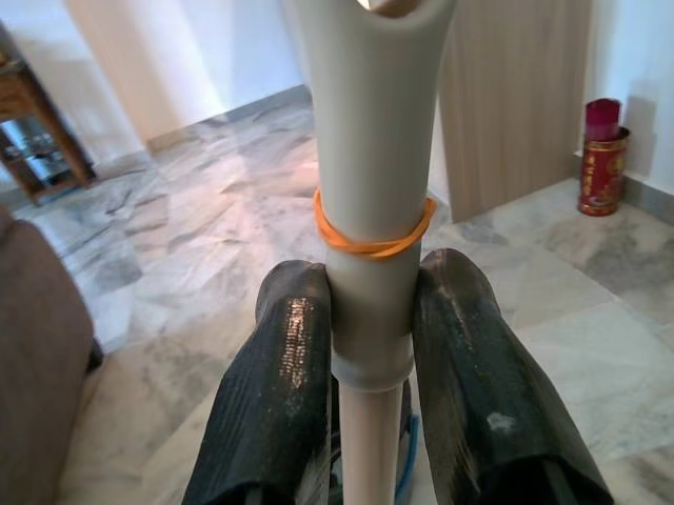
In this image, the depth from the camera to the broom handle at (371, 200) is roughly 74mm.
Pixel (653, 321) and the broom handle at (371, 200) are 1070mm apart.
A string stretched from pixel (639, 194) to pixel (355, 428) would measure 1313mm.
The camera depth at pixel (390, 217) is 77mm.
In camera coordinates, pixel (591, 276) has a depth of 1026mm.
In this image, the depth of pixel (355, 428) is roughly 121mm.
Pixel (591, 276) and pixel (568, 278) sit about 51mm from each other.
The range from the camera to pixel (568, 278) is 1041mm.
